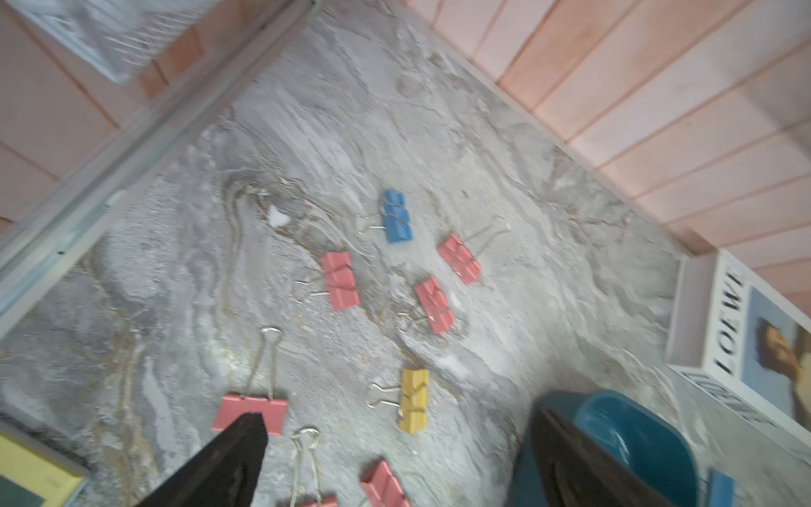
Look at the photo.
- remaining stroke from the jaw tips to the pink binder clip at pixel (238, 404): 94 mm
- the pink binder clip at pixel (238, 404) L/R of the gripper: left
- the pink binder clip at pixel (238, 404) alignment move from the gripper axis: 130 mm to the left, 114 mm down
